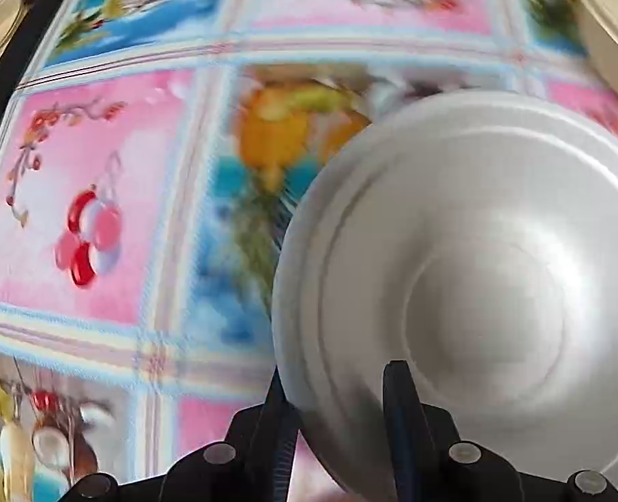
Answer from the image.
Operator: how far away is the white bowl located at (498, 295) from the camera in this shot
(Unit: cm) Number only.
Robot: 13.3
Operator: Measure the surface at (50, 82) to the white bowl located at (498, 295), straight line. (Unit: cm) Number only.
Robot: 26.4
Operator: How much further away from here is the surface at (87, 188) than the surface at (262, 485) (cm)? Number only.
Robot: 10.6
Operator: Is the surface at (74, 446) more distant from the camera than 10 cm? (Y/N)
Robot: Y
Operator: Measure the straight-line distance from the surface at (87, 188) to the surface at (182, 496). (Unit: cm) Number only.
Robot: 15.9
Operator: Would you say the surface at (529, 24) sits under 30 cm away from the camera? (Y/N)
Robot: Y
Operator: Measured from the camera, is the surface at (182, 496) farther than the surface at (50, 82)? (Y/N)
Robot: N
